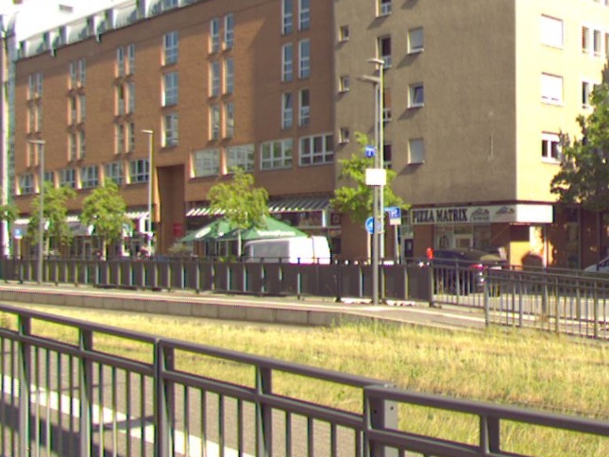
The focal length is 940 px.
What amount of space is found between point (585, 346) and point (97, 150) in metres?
66.1

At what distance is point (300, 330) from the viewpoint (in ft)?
58.4

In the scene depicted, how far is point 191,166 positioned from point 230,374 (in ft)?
179

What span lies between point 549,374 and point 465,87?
34801mm

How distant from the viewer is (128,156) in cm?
7196

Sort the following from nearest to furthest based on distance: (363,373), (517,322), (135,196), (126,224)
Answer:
1. (363,373)
2. (517,322)
3. (126,224)
4. (135,196)

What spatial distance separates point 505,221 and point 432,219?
15.4 ft

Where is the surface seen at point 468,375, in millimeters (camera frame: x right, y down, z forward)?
(1905, 1665, 10848)

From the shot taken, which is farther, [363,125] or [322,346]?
[363,125]

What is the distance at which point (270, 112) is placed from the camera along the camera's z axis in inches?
2279

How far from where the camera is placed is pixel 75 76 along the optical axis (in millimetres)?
78652

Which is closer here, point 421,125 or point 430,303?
point 430,303

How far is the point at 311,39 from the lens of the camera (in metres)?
54.9

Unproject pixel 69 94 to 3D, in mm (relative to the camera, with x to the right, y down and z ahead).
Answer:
(-18219, -10339, 79765)

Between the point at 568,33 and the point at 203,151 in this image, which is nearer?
the point at 568,33

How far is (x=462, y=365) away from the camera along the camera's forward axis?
38.9 ft

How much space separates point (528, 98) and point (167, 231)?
3385 centimetres

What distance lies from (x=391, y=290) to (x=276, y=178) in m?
38.4

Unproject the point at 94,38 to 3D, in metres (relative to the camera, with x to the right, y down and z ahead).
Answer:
(-15.57, -14.12, 76.27)

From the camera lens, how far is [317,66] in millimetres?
54413

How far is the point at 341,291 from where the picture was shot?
20.6m

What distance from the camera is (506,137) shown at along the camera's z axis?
1661 inches

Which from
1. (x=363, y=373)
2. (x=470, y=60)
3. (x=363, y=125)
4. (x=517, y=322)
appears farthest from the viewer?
(x=363, y=125)
